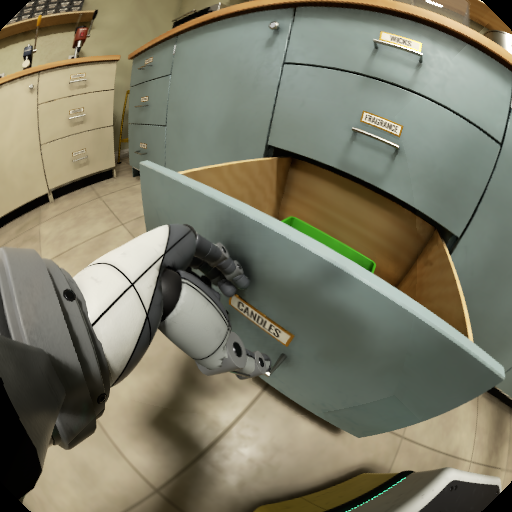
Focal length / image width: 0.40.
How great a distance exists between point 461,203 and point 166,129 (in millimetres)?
1050

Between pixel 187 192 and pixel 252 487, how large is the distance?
1.681 ft

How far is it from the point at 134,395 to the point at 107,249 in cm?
53.0

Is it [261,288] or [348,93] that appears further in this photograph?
[348,93]

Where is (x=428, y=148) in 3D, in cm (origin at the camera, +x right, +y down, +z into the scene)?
(35.3, -22.0, 27.3)

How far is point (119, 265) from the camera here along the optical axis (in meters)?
0.06

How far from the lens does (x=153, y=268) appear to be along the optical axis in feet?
0.24

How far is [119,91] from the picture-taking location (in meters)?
1.10

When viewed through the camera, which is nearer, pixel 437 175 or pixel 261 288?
pixel 261 288

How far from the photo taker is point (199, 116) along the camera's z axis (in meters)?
0.59

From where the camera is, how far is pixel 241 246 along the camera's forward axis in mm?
201

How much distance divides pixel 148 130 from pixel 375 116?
1.01m

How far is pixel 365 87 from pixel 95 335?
0.54m

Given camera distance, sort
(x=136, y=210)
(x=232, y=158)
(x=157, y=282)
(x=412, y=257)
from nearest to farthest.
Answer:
1. (x=157, y=282)
2. (x=412, y=257)
3. (x=232, y=158)
4. (x=136, y=210)

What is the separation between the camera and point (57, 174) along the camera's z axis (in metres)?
0.74

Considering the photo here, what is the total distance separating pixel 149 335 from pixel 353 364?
0.20 metres

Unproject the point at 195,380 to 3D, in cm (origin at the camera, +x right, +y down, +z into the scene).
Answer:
(-13.1, 26.9, 37.5)

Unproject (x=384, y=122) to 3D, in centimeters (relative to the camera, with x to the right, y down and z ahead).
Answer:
(26.9, -28.0, 30.7)

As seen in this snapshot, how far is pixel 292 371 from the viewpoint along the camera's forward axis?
0.816ft

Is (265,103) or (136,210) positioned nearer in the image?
(265,103)

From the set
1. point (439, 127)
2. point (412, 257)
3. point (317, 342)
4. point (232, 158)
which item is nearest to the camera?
point (317, 342)

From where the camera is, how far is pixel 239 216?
0.18 m

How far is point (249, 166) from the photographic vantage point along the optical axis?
1.493ft
